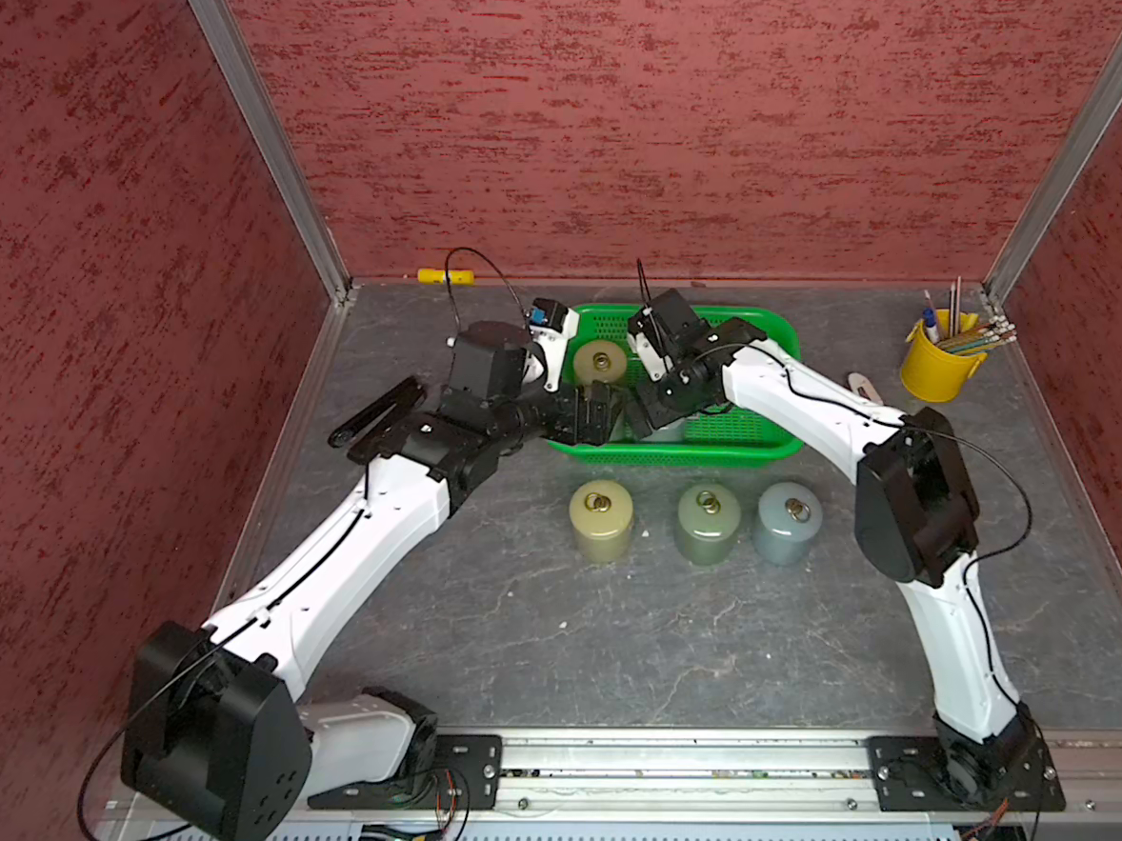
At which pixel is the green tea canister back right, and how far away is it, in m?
(710, 514), 0.860 m
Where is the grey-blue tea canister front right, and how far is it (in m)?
(790, 517), 0.855 m
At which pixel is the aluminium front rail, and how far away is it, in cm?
(690, 779), 76.8 cm
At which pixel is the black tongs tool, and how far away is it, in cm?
(378, 416), 102.6 cm
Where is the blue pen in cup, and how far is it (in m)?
(930, 319), 1.029 m
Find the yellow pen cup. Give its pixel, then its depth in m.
(934, 374), 1.038 m
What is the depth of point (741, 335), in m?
0.71
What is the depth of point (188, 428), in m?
0.86
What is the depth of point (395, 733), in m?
0.62
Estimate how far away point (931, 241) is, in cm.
120.0
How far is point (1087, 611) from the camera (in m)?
0.88
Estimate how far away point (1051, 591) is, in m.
0.90
